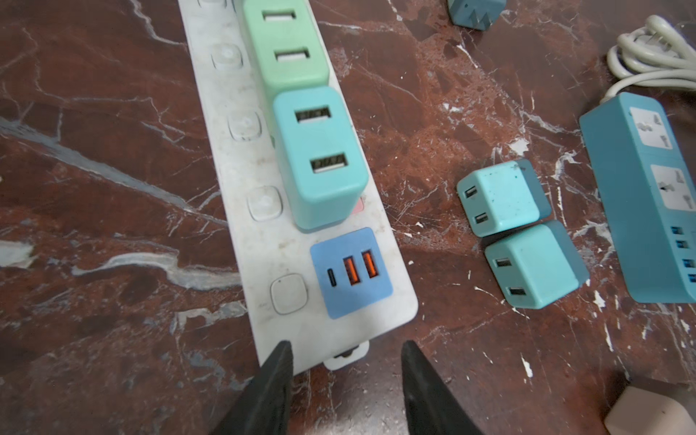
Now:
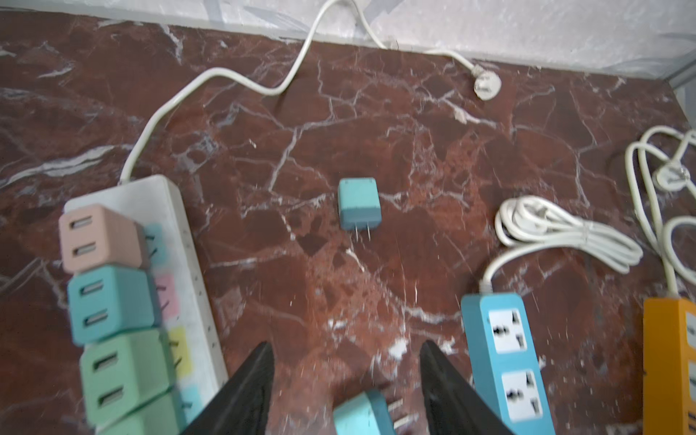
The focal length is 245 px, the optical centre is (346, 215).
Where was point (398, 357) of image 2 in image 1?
[520, 153]
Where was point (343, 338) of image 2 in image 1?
[460, 123]
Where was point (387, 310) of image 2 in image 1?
[504, 109]
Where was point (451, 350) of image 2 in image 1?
[574, 161]
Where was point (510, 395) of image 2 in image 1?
[662, 188]
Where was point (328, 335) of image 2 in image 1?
[444, 116]
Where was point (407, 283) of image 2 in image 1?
[523, 90]
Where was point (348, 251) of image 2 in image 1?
[459, 47]
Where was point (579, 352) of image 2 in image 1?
out of view
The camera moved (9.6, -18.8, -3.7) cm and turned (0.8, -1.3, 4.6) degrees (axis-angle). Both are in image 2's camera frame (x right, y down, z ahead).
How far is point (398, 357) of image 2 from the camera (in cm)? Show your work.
Same point in image 1: (520, 153)
Lens distortion: small, but non-square pixels can throw off triangulation
Depth: about 24.0 cm
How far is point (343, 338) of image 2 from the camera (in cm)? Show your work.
Same point in image 1: (460, 123)
Lens distortion: small, but non-square pixels can throw off triangulation
Depth: about 23.7 cm
